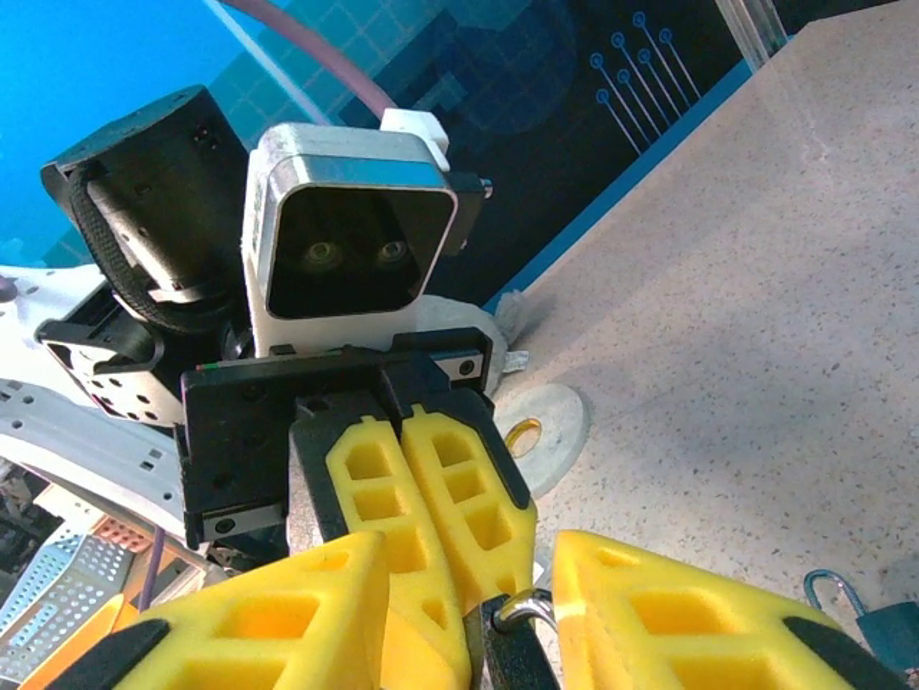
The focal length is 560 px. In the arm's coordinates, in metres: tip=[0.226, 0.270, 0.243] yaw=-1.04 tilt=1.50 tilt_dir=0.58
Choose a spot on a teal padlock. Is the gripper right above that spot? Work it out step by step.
Teal padlock: at (888, 628)
Going straight down, the gripper lands at: (529, 608)
Error right in the image ≈ 0.049 m
Error up in the image ≈ 0.078 m, after correcting for the viewing angle (in raw pixels, the point is below the landing spot)
Image right, in the arm's axes = (cos(yaw), sin(yaw)) = (cos(-1.04), sin(-1.04)) = (0.506, -0.862)
Image up, in the arm's axes = (-sin(yaw), cos(yaw)) = (0.862, 0.506)
Move = error right * image right + error up * image up = 0.049 * (0.506, -0.862) + 0.078 * (0.862, 0.506) = (0.092, -0.003) m
New position = tip + move = (0.226, 0.270) + (0.092, -0.003) = (0.318, 0.267) m
Length of the move = sqrt(0.092^2 + (-0.003)^2) = 0.092 m
Lined up (within 0.02 m)? 0.092 >= 0.02, so no
